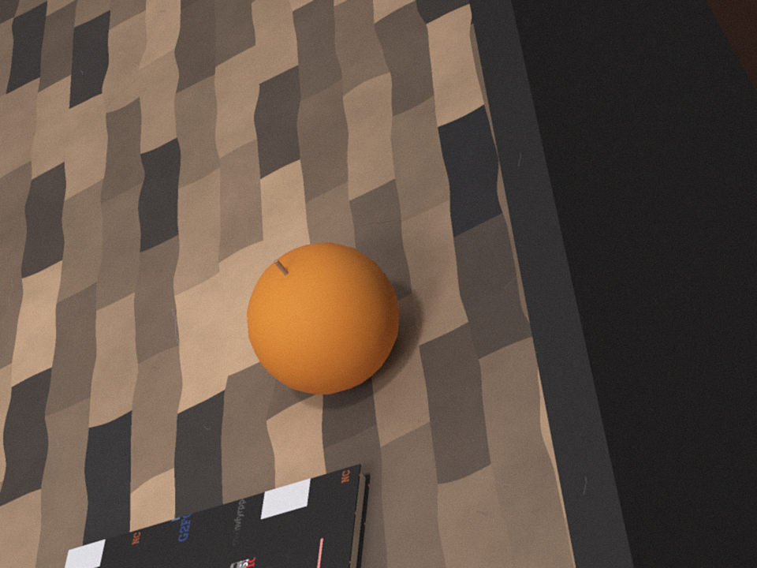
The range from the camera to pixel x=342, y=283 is 101.2 cm.
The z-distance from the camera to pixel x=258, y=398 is 108.9 cm.
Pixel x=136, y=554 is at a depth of 103.9 cm.
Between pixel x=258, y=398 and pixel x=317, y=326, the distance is 9.8 cm.
